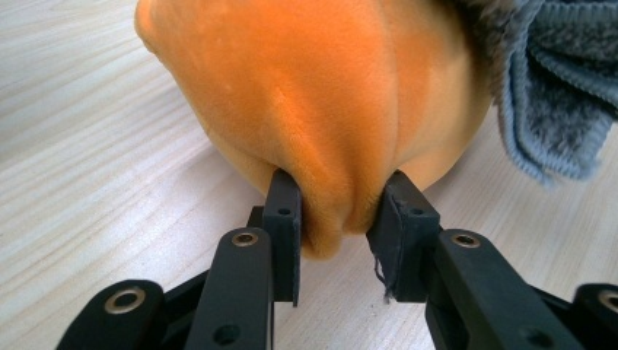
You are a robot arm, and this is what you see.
Prompt: which one is more distant the orange cloth @ (321, 110) or the point at (317, 308)
Response: The point at (317, 308).

Prompt: Distance from the orange cloth @ (321, 110) to the point at (38, 19)?
Response: 9.0 in.

Prompt: Given the point at (454, 266) and the point at (163, 98), return the one farther from the camera.
Response: The point at (163, 98).

Prompt: Looking at this photo, what's the depth of the point at (169, 309)?
Response: 2.4 in.

Prompt: Check the photo: how much farther is the point at (38, 19) than the point at (203, 171)?
Response: 1.7 in.

